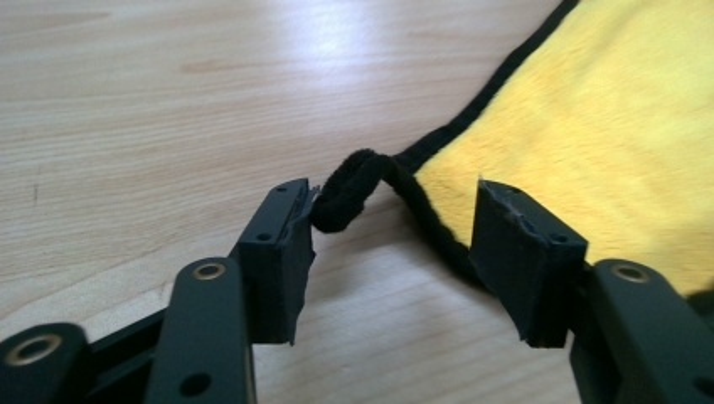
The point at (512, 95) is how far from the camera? 0.175 metres
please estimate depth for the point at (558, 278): 0.072 metres
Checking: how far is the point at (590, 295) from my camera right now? 0.067 metres
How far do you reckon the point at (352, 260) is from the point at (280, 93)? 0.089 metres
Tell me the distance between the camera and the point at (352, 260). 0.130 metres
